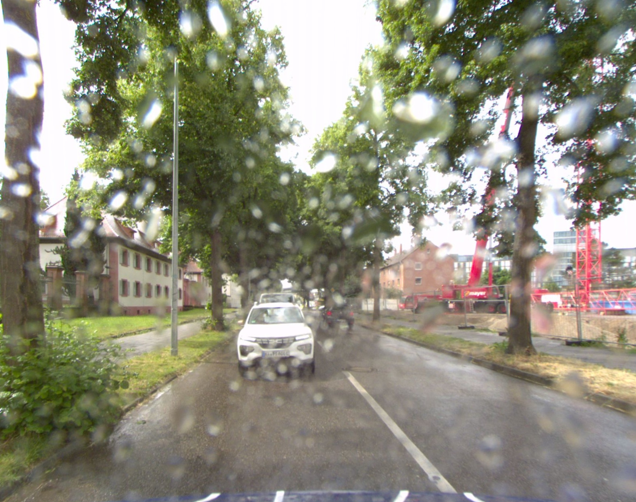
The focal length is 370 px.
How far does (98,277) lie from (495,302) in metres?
29.1

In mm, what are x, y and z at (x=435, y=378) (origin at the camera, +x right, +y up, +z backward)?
(2428, -2702, -7675)

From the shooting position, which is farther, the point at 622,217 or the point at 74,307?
the point at 74,307

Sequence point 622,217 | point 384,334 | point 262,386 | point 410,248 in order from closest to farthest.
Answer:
point 262,386 → point 622,217 → point 384,334 → point 410,248

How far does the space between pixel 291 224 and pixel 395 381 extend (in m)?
26.5

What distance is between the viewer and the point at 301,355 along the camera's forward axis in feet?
21.9

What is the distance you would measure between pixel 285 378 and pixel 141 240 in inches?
1524

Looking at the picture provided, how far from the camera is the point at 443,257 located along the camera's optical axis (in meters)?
71.0

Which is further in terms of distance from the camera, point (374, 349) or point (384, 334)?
point (384, 334)

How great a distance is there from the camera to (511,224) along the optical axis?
10.6 m

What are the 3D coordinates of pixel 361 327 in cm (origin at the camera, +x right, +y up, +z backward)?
(263, -484, -2276)

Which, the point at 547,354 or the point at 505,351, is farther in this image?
the point at 547,354

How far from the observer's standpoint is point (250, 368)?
6648 millimetres

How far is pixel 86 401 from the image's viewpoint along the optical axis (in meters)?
3.58

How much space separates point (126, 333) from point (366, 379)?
37.0 ft

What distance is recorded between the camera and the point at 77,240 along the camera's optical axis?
27.5 m

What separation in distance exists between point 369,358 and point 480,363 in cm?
273

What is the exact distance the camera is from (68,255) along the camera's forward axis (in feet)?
89.2

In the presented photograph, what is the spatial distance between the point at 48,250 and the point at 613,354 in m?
38.8

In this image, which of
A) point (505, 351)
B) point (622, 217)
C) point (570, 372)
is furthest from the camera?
point (622, 217)

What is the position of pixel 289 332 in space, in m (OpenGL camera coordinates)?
(-0.63, -1.73, -7.57)

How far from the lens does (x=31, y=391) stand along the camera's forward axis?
3254 millimetres

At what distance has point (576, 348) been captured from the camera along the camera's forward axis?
11.1 metres
